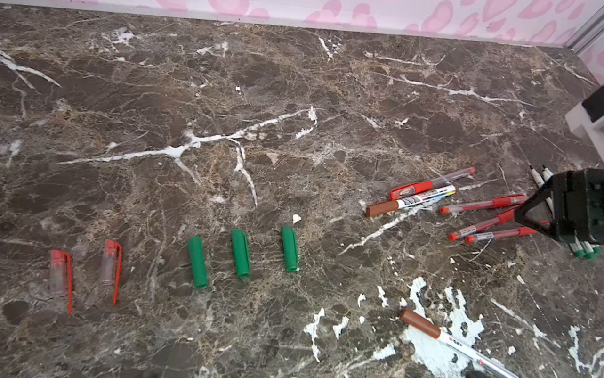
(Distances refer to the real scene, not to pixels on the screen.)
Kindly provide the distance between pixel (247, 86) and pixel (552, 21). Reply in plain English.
Looks like 684 millimeters.

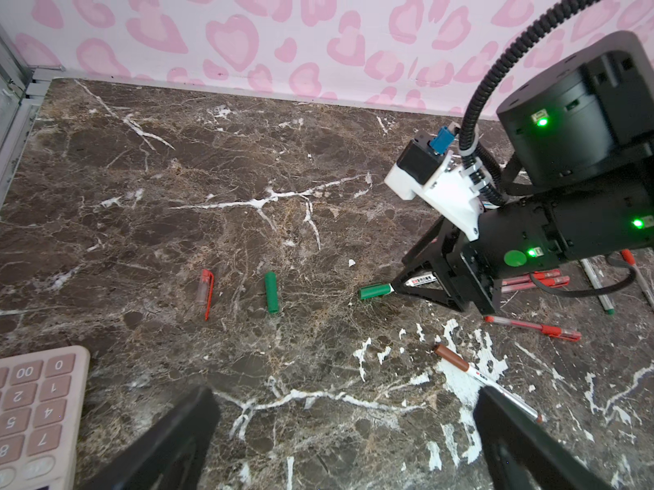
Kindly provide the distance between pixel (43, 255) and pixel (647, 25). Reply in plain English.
Looks like 994 millimeters.

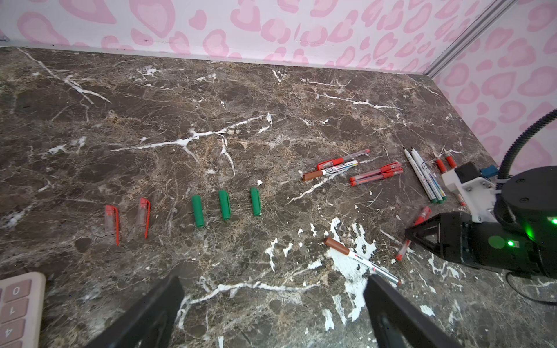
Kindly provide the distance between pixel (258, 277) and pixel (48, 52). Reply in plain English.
Looks like 493 millimeters.

